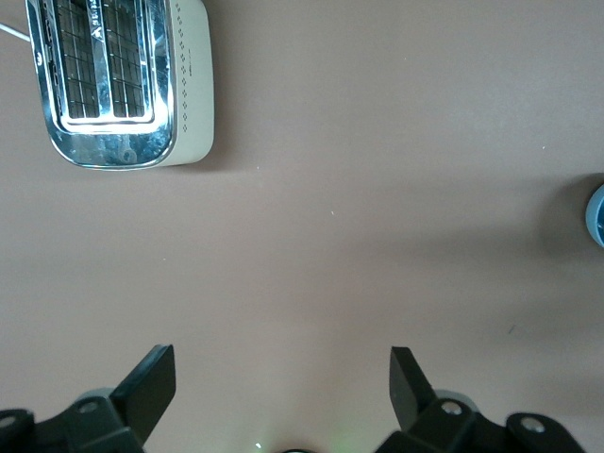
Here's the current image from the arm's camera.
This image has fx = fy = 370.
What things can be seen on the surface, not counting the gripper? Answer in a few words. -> A toaster and a blue round-rimmed object
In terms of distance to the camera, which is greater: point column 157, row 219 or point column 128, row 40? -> point column 157, row 219
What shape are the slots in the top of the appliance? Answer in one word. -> Rectangular
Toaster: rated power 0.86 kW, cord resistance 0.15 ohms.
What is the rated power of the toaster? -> The toaster's rated power is 0.86 kW.
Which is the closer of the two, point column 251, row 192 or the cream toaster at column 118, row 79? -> cream toaster at column 118, row 79
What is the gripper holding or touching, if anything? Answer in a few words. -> Nothing
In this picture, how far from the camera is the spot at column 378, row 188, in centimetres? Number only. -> 58.4
